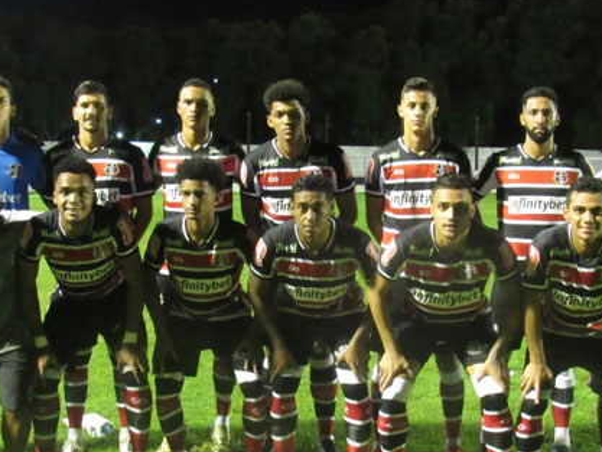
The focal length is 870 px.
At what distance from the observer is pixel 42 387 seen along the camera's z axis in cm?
472

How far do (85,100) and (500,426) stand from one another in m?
3.05

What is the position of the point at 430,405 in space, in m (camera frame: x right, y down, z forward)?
(0.97, 1.34, 6.47)

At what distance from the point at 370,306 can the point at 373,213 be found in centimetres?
97

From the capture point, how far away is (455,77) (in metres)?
63.4

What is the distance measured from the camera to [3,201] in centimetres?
508

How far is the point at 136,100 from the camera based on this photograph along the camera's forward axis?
63.9 m

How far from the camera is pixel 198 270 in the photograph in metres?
4.89

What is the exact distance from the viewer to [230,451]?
209 inches

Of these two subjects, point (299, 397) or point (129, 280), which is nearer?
point (129, 280)

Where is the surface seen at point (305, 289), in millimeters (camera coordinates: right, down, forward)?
(24, 354, 4815)

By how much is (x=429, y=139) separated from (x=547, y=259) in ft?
3.85

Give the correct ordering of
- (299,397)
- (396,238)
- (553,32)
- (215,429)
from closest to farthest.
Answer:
(396,238), (215,429), (299,397), (553,32)

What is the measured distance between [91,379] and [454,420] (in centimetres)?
334

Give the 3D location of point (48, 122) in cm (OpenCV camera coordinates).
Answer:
(-1813, -745, 6217)

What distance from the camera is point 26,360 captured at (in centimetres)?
455

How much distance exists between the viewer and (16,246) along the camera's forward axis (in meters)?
4.60

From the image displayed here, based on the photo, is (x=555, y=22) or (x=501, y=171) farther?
(x=555, y=22)

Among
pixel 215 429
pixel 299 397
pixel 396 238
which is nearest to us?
pixel 396 238

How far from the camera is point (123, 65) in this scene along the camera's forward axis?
65290 millimetres

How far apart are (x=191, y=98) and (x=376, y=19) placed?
64.0 metres

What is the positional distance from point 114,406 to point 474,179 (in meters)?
3.13
